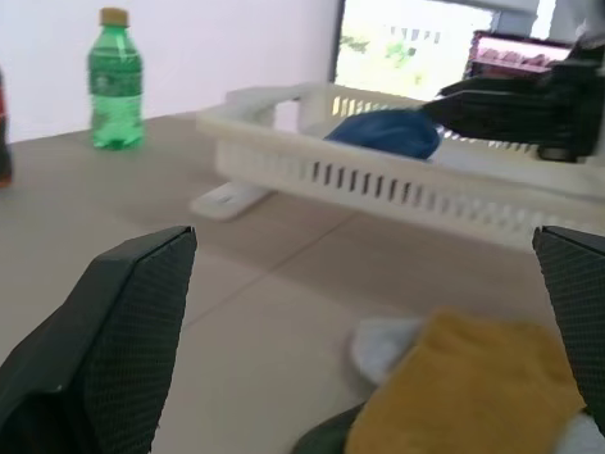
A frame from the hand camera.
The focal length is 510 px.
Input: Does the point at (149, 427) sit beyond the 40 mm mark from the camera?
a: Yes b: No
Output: a
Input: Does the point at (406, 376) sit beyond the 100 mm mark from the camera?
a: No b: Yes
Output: b
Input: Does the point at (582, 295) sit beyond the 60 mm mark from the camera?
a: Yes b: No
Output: a
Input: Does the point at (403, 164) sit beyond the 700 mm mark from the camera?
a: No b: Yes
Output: a
